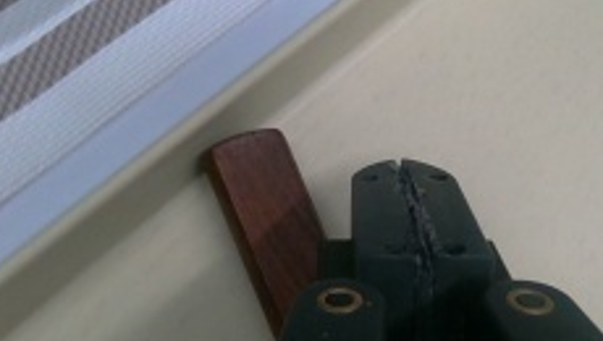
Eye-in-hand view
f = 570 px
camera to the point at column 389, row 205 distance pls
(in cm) 8.8 centimetres.
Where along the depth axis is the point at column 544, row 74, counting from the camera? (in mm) 132 millimetres.
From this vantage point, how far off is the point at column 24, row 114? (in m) 0.124 metres.
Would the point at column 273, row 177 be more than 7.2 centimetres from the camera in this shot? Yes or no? Yes.
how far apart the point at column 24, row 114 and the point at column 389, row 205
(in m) 0.082 metres.
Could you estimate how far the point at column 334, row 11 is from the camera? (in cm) 12.1 centimetres.
